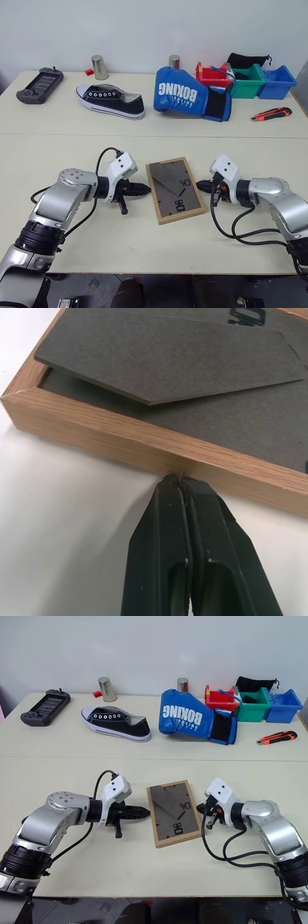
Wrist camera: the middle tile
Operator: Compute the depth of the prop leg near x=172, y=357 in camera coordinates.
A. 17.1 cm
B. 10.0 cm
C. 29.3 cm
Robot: B. 10.0 cm
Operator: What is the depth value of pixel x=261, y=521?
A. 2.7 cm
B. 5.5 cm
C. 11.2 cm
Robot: C. 11.2 cm
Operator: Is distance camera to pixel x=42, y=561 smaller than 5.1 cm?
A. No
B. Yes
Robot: A. No
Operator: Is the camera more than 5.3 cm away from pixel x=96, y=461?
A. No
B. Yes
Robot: B. Yes
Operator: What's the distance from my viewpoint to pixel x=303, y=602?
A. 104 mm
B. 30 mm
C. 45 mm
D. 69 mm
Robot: A. 104 mm
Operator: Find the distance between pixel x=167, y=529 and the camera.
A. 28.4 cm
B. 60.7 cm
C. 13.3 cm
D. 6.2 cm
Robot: D. 6.2 cm
